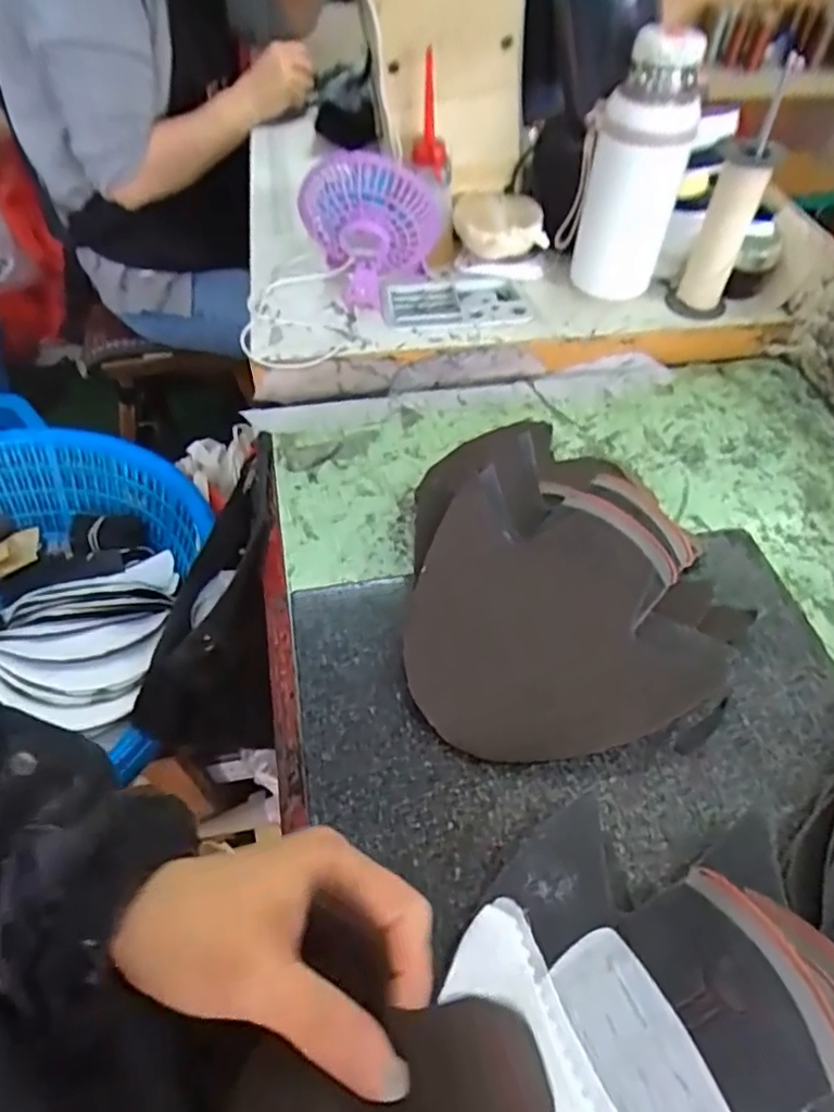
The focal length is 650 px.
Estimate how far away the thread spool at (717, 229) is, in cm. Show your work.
Edges: (754, 139), (687, 317)
Actual size: about 17.9 cm
Size in pixels = sqrt((754 - 687)^2 + (317 - 139)^2) = 190 px
Depth = focal length * actual size / size in pixels = 650 * 17.9 / 190 = 61.2 cm
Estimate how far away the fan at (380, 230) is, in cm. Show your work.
Edges: (370, 151), (370, 309)
Actual size: about 15.2 cm
Size in pixels = 309 - 151 = 158 px
Depth = focal length * actual size / size in pixels = 650 * 15.2 / 158 = 62.5 cm
